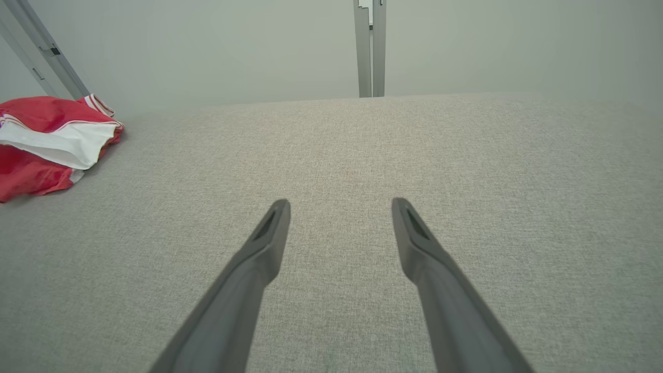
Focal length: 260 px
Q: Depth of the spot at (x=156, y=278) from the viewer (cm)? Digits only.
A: 22.9
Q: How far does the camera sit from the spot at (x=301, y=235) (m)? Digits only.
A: 0.238
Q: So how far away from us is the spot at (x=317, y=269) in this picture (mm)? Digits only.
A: 215
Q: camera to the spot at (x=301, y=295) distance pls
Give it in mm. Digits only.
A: 202
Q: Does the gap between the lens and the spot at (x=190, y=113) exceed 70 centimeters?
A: no
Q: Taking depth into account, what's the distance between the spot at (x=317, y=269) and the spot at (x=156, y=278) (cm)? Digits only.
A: 14.9
